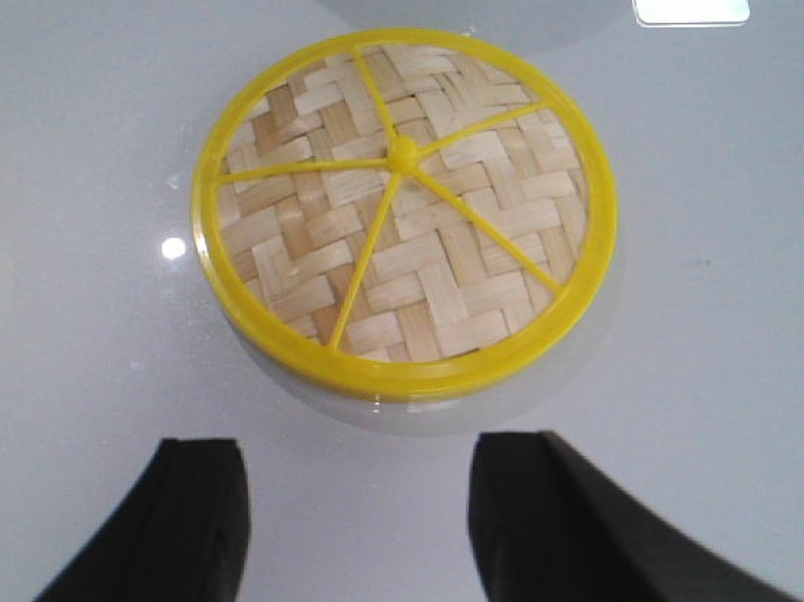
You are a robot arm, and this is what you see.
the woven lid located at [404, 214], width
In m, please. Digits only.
0.217

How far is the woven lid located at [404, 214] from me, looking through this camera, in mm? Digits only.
342

